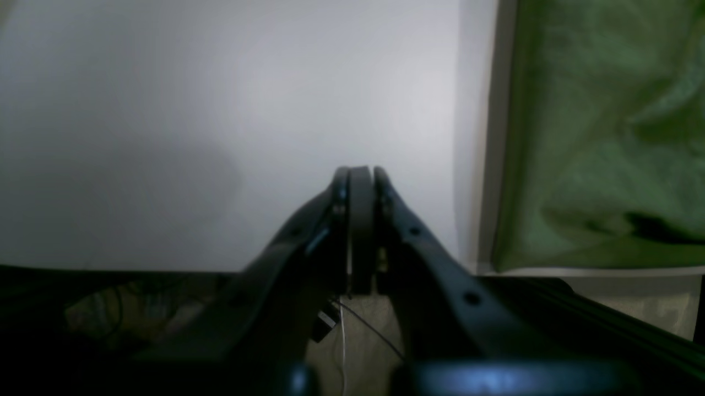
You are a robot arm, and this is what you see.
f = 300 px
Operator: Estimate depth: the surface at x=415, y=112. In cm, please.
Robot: approximately 17.7 cm
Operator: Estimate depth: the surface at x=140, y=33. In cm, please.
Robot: approximately 17.9 cm
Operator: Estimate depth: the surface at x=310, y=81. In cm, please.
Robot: approximately 17.8 cm
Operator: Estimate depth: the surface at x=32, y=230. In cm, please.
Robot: approximately 17.7 cm
